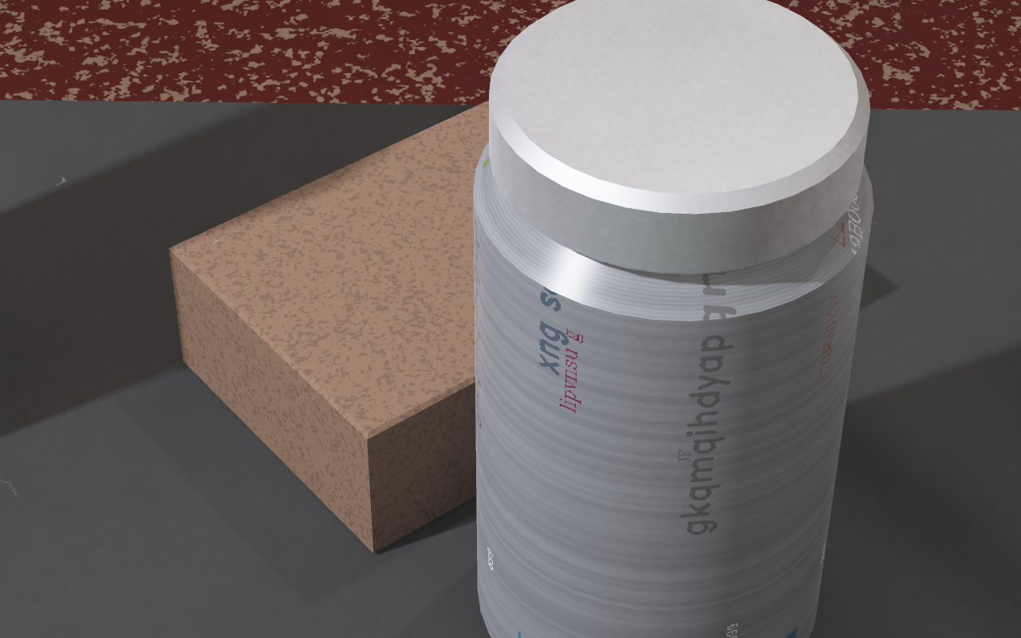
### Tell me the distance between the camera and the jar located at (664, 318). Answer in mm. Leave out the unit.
329

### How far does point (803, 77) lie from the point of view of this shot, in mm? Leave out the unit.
339

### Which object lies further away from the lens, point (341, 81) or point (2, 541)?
point (341, 81)

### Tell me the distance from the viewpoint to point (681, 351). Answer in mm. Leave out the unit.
333

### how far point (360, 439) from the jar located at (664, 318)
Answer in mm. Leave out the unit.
96

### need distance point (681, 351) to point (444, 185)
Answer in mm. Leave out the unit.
136

